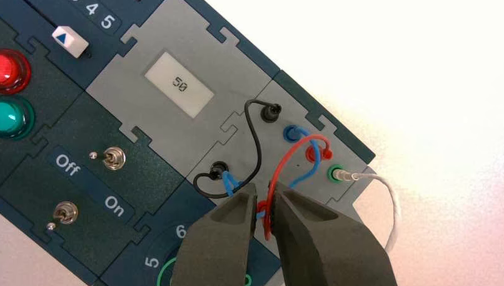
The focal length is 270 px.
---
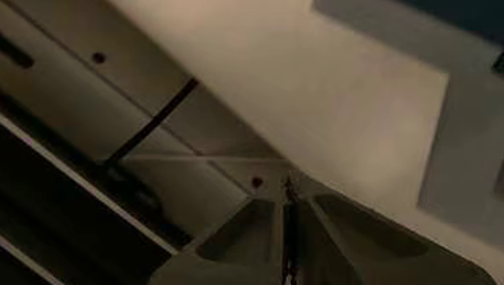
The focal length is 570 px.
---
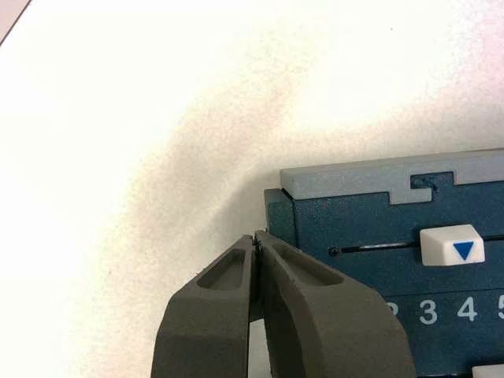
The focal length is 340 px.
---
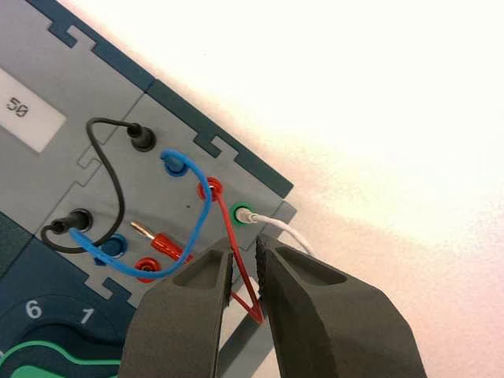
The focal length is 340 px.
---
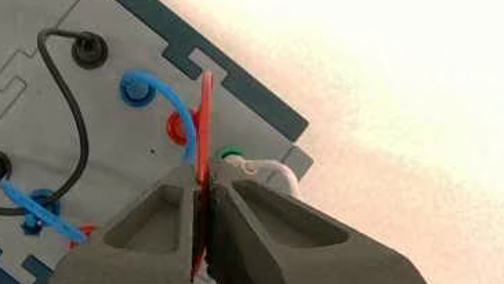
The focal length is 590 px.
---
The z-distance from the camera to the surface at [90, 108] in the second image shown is 436 mm.
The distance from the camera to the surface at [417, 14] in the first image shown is 303 mm.
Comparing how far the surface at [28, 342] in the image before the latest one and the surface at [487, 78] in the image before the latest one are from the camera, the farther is the surface at [487, 78] in the image before the latest one.
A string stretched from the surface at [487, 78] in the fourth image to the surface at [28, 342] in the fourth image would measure 413 mm.
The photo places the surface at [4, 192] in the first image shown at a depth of 198 mm.
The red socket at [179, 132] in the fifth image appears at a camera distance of 229 mm.
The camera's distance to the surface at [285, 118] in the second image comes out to 268 mm.
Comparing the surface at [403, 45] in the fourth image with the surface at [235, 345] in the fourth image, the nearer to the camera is the surface at [235, 345] in the fourth image.
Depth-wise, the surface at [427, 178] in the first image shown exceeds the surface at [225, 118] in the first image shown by 104 mm.
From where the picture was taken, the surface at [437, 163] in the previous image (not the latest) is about 321 mm away.
